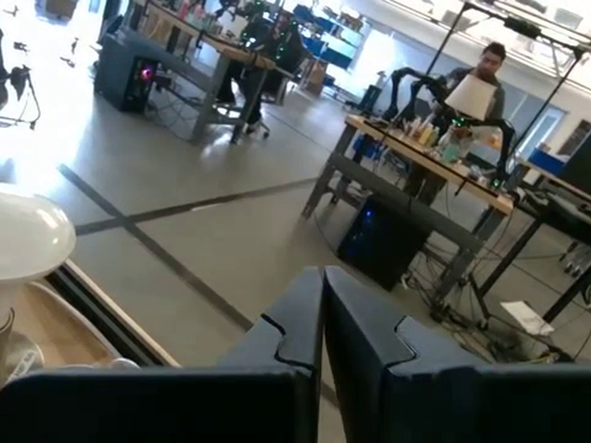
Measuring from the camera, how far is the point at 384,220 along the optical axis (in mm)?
2579

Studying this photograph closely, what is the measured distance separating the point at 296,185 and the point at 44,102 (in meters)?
2.018

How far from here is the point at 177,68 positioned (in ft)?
10.767

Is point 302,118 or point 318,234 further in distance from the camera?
point 302,118

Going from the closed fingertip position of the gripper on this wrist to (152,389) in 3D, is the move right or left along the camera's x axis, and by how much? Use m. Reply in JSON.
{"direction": "left", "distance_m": 0.022}

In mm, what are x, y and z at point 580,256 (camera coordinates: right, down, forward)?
(3036, 374, 4263)

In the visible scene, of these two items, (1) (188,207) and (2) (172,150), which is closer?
(1) (188,207)

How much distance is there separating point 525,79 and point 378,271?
2749 millimetres

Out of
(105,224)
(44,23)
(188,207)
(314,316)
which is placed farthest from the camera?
(44,23)

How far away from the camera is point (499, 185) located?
275.8 cm

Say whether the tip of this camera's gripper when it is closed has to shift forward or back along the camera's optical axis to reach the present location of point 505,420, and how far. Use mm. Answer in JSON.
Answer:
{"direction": "back", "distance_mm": 73}

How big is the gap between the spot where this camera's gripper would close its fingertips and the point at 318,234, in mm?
2822

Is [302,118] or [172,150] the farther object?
[302,118]

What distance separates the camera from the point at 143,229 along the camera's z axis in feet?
6.729

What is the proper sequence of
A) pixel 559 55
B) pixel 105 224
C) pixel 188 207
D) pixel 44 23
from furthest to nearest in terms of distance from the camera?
pixel 44 23 → pixel 559 55 → pixel 188 207 → pixel 105 224

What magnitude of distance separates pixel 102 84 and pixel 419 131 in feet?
8.594

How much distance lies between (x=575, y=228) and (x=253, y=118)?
9.179 feet

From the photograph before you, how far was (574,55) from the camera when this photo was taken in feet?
11.813

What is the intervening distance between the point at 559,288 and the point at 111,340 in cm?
444.9

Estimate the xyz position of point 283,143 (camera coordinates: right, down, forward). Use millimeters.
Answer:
(-133, -869, 4458)

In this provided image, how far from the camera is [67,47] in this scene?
158.64 inches

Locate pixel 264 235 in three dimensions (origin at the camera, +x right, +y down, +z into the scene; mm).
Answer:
(-201, 89, 2560)

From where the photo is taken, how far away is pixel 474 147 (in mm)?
2796

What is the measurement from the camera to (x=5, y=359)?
1.038 ft

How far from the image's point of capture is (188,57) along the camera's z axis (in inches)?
136.32

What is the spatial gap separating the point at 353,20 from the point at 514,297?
3.259 meters

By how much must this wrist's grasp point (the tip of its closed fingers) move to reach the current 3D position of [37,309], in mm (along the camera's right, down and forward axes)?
(-276, 73, 299)
